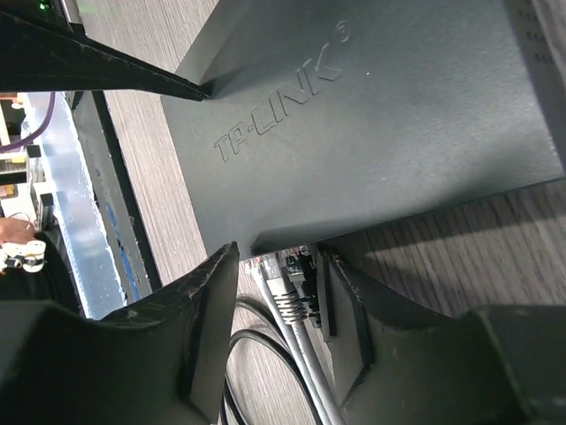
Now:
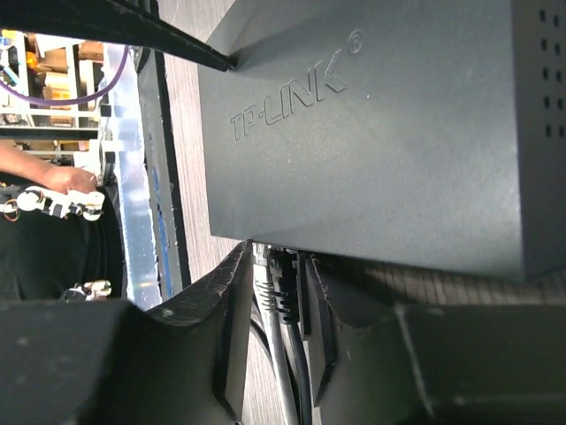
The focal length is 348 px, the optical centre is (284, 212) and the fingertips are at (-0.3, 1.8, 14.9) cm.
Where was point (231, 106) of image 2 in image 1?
[212, 131]
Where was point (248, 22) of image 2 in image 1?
[221, 50]
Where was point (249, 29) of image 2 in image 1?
[223, 57]
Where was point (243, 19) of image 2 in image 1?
[215, 49]
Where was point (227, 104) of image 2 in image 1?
[207, 130]
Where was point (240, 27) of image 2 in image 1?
[211, 56]
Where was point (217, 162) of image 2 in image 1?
[205, 188]
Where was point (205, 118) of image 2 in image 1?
[181, 150]
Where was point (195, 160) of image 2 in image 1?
[158, 190]
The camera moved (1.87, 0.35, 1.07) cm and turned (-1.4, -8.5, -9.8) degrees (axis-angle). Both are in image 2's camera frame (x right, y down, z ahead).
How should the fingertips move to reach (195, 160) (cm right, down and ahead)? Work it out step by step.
Same point in image 1: (158, 190)
Lens distortion: small
Without the rotation = (158, 190) rotated by (1.4, 8.5, 9.8) degrees = (219, 166)
Shift in x = 219 - 195 = 24 px
Pixels from centre = 219 - 284 = -65 px
Depth = (focal length × move right - pixels from centre × move ahead) / shift = (348 × 1.87 - (-65) × 1.07) / 24 = (650.76 - (-69.55)) / 24 = 720.31 / 24 = 30.0 cm
Right of the camera = (x - centre x) × depth / focal length = (195 - 284) × 30.0 / 348 = -7.7 cm
Down from the camera = (y - centre y) × depth / focal length = (160 - 212) × 30.0 / 348 = -4.5 cm
From the fingertips = (right, down, depth) - fingertips = (-7.7, -4.5, 30.0) - (-0.3, 1.8, 14.9) = (-7.4, -6.3, 15.1) cm
Between the fingers? no
